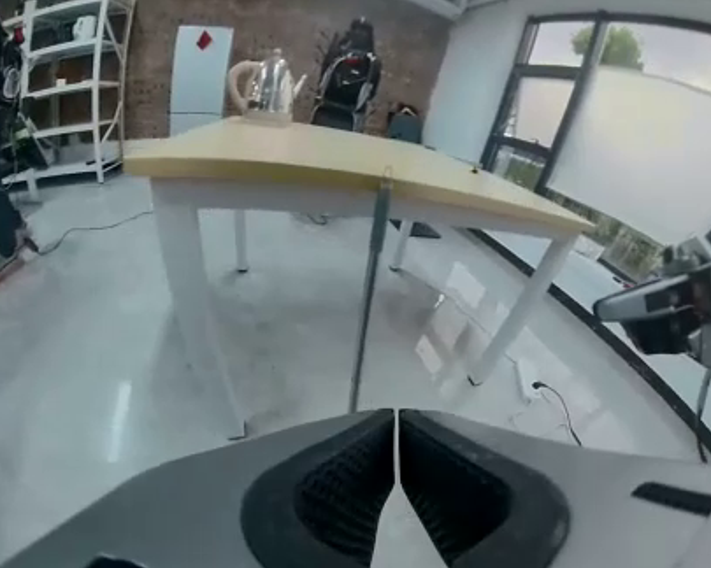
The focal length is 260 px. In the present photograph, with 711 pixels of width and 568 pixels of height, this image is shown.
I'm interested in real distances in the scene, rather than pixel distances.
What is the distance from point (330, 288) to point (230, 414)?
0.845 m

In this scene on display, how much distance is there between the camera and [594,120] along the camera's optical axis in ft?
4.993

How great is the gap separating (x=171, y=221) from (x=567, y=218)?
794 millimetres

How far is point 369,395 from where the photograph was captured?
887 millimetres

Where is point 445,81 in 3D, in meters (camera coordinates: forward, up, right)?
(3.009, 2.824, 1.157)

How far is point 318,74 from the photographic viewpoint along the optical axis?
264.7 cm

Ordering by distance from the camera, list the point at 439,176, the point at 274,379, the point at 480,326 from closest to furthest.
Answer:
1. the point at 439,176
2. the point at 274,379
3. the point at 480,326

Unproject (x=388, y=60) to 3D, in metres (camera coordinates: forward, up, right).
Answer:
(2.744, 2.820, 0.340)

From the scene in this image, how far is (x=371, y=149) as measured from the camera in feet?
2.016

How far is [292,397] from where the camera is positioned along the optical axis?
2.735 feet

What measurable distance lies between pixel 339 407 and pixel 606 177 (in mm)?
2562

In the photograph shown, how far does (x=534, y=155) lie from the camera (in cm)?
222.1

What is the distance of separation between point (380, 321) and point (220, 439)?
2.631 feet

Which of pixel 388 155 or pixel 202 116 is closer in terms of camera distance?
pixel 388 155

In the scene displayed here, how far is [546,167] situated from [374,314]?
227.7cm

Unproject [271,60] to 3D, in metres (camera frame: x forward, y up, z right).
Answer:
(0.647, 0.661, -0.267)

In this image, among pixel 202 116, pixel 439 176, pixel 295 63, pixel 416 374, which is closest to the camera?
pixel 439 176

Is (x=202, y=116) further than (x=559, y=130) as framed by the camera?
Yes

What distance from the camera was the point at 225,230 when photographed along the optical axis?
168.1cm

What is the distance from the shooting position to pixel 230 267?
136.2 centimetres

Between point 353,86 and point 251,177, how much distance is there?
1.755 meters

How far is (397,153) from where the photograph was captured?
0.682 m

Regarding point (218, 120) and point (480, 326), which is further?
point (218, 120)
